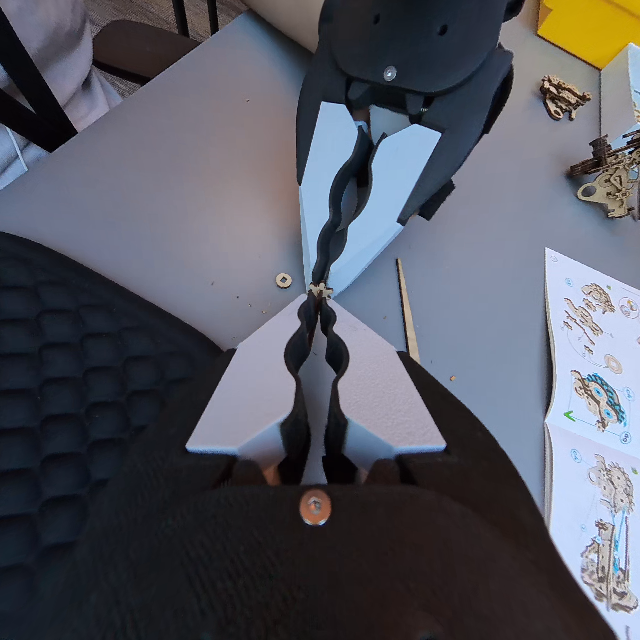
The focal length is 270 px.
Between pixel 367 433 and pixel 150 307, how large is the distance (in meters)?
0.13

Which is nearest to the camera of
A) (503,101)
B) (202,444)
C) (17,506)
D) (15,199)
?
(202,444)

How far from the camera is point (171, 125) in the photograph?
195 mm

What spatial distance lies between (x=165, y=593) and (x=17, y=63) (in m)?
0.25

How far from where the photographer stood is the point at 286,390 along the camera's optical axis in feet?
0.26

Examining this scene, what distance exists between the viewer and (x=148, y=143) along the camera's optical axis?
7.30 inches

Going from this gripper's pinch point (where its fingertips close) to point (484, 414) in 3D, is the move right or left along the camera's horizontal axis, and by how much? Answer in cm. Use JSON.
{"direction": "right", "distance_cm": 10.8}

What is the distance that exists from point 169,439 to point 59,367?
9.5cm

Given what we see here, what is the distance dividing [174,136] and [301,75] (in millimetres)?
134

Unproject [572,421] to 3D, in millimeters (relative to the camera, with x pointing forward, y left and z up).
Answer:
(183, -173, -69)

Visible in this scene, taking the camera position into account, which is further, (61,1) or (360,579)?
(61,1)

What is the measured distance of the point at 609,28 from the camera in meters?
0.34

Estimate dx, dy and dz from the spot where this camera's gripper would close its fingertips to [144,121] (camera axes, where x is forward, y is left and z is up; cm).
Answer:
(3.7, 12.3, 12.7)

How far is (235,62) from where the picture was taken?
0.752 feet

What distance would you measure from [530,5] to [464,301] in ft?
1.79

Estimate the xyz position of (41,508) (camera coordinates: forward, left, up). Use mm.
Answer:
(103, 107, -72)

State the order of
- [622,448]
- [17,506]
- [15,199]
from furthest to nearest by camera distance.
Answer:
1. [622,448]
2. [15,199]
3. [17,506]

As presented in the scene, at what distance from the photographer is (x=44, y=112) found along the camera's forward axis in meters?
0.17

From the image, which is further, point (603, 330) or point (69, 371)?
point (603, 330)

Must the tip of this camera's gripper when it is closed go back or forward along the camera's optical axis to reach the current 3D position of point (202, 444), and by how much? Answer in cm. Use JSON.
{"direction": "back", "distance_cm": 8.8}

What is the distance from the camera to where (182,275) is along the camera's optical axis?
0.530 feet

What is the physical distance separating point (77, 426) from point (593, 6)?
0.66 metres

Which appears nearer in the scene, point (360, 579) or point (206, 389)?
point (360, 579)

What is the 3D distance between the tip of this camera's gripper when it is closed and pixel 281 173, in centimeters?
11.2

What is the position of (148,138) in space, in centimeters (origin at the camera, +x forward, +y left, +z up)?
(18.7, 11.9, 12.7)

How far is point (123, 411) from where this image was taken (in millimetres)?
119

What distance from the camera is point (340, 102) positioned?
134mm
